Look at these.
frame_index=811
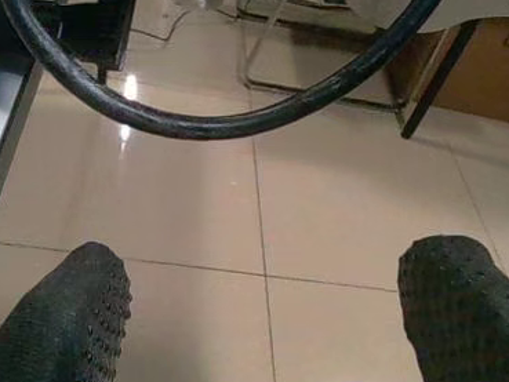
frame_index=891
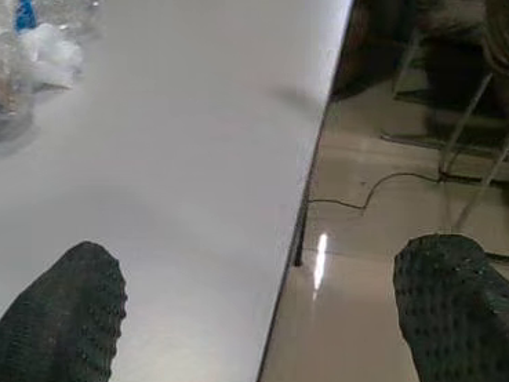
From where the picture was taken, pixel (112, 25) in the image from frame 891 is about 47.2 centimeters away.
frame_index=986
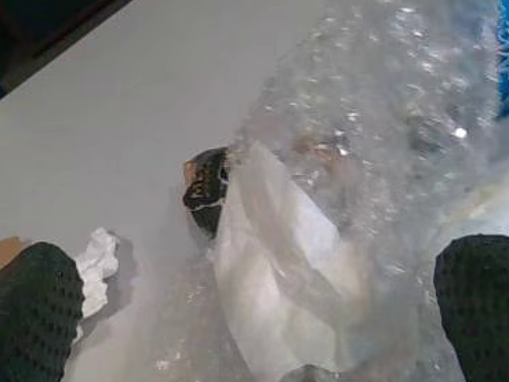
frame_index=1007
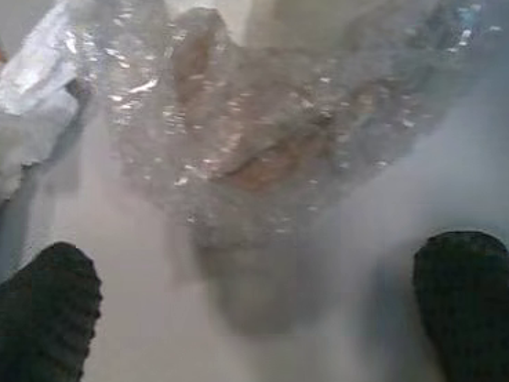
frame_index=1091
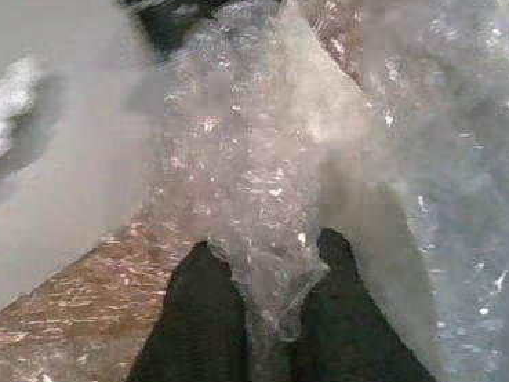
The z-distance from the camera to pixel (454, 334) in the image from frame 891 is 8.1 centimeters.
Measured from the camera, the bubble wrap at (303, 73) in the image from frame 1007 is 8.1 centimeters away.
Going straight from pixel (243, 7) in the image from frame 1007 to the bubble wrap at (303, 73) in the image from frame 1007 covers 1.3 centimeters.
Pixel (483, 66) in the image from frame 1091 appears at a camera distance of 10.5 centimeters.
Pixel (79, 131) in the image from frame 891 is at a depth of 32.4 centimeters.
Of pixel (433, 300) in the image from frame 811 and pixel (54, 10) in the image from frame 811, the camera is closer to pixel (433, 300) in the image from frame 811.
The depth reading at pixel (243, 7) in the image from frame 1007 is 7.5 centimeters.
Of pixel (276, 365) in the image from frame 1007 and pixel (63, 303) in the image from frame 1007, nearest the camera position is pixel (63, 303) in the image from frame 1007.
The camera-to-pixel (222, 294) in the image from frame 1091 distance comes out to 7.3 centimeters.
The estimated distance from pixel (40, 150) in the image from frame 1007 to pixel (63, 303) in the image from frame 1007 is 13.0 centimeters.
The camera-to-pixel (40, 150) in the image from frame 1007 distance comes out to 19.7 centimeters.
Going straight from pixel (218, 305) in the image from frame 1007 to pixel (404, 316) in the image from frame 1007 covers 4.8 centimeters.
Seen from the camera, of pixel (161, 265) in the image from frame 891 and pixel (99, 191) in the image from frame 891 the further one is pixel (99, 191) in the image from frame 891.
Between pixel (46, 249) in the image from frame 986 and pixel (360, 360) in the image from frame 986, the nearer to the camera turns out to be pixel (46, 249) in the image from frame 986.
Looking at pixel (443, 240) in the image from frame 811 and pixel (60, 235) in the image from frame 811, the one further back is pixel (60, 235) in the image from frame 811.
